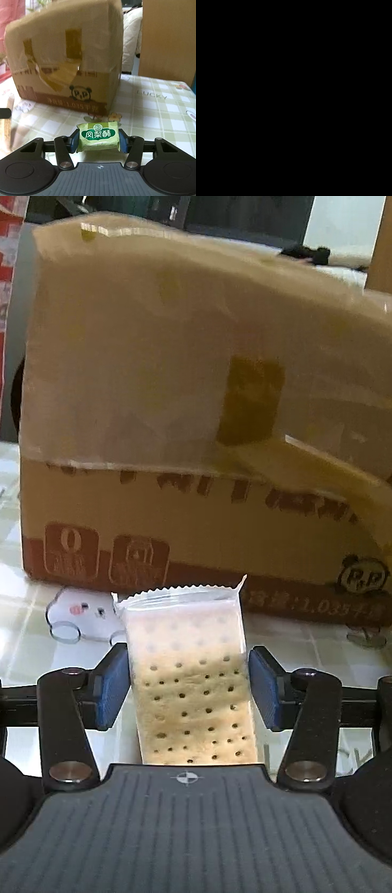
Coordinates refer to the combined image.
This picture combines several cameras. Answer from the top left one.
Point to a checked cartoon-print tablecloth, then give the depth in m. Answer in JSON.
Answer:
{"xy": [172, 105], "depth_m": 0.256}

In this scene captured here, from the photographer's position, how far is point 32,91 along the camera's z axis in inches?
10.51

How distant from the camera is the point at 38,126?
0.702ft

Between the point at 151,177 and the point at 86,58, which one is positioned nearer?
the point at 151,177

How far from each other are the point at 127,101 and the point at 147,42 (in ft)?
1.352

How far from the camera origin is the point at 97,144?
4.52 inches

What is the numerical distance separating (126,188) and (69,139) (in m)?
0.072

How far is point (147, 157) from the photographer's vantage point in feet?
0.475

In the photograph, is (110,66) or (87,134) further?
(110,66)

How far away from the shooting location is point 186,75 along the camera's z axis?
0.424m

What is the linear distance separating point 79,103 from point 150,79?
304mm

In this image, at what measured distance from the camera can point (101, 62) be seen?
0.173 meters

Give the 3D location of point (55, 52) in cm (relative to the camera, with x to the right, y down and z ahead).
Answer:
(-7.7, -8.2, 18.2)

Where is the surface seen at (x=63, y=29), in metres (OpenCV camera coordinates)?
(-0.057, -0.113, 0.153)

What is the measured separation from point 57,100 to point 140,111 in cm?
19.4

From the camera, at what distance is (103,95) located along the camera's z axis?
207mm

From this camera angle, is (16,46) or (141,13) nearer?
(16,46)

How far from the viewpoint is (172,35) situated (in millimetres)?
383
